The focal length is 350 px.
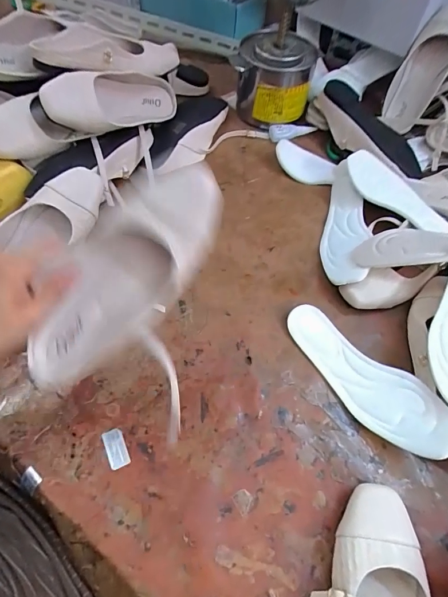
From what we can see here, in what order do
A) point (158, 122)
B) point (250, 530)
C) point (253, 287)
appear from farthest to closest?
1. point (158, 122)
2. point (253, 287)
3. point (250, 530)

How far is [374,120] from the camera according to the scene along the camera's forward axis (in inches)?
26.36

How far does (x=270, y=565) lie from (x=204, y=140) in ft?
2.019

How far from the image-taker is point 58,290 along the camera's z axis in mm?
307

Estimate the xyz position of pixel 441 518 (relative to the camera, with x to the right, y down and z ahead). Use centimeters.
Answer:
(22.4, 22.7, 36.5)

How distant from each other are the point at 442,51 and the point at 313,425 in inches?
26.07

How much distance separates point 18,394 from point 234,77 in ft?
2.261

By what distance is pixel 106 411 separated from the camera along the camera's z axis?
0.403 meters

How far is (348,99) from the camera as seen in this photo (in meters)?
0.632

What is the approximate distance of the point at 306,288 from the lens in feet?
1.629

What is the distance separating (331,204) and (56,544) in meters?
0.575

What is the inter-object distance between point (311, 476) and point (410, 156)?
1.924 ft

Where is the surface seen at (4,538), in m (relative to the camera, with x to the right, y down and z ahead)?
(-0.214, 0.234, 0.345)

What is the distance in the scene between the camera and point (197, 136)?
620 millimetres

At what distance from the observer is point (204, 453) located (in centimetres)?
38.4

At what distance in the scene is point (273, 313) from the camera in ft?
1.551

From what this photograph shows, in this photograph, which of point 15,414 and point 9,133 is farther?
point 9,133

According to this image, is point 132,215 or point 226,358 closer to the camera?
point 132,215

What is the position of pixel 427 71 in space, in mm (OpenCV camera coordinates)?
(358, -399, 624)

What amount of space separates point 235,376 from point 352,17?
92.4 centimetres

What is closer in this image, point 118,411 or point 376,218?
point 118,411

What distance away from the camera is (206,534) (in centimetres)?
34.7

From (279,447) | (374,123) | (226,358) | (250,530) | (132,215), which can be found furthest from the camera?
(374,123)
